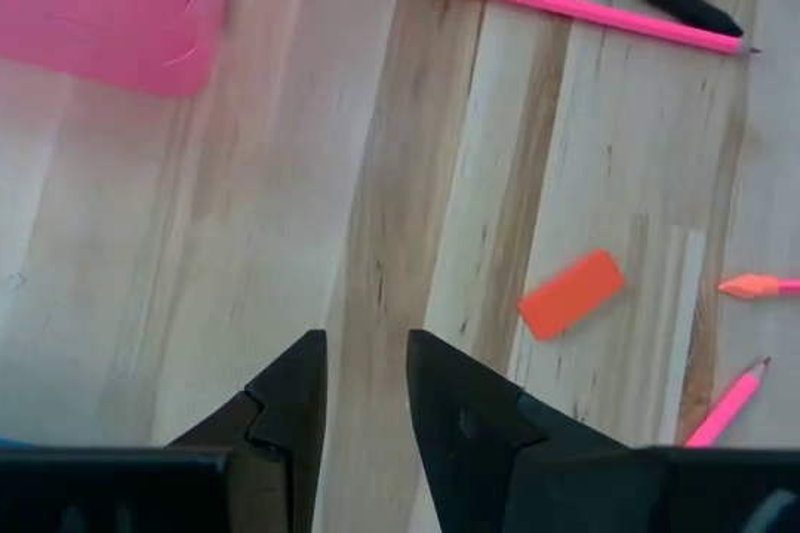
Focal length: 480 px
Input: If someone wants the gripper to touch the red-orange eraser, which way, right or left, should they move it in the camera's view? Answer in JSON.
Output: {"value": "right"}
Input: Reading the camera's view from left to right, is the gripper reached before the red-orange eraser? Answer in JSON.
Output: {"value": "yes"}
